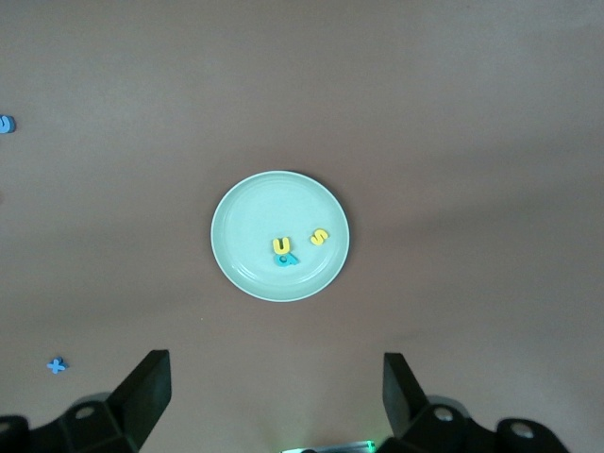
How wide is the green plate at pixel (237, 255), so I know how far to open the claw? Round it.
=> 0.20 m.
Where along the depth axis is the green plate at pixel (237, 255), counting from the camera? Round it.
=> 0.55 m.
